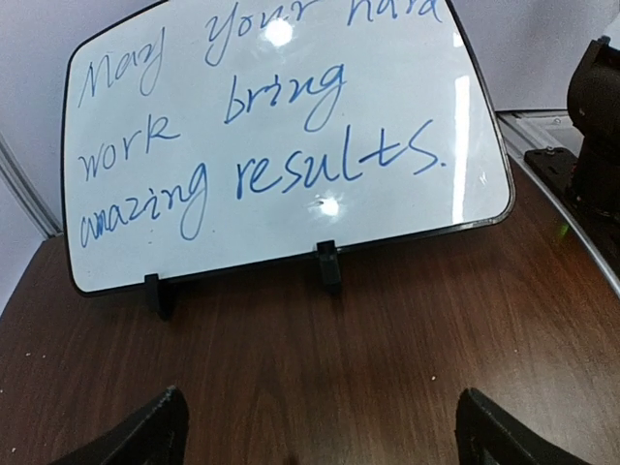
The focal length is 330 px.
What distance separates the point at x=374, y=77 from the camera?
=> Roughly 233mm
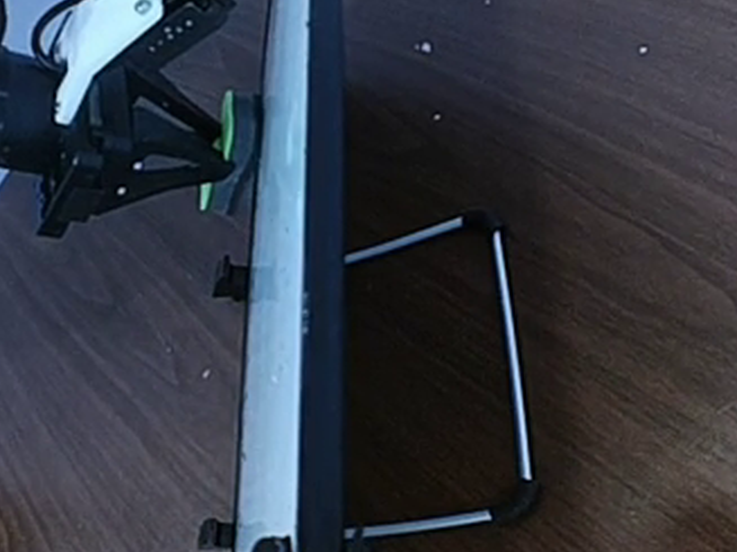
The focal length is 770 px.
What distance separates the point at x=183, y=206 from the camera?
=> Roughly 519mm
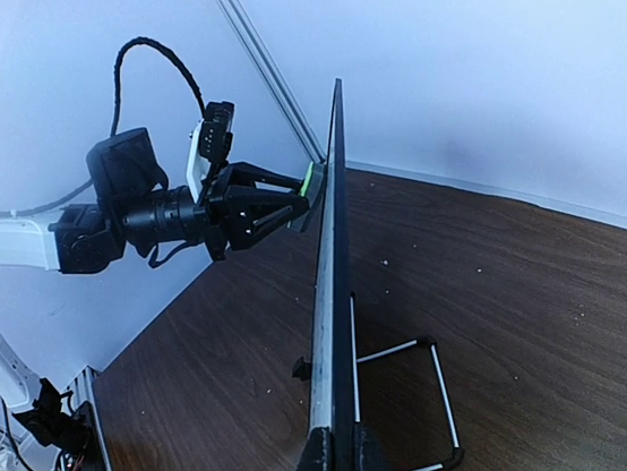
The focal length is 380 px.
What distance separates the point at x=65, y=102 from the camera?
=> Roughly 579mm
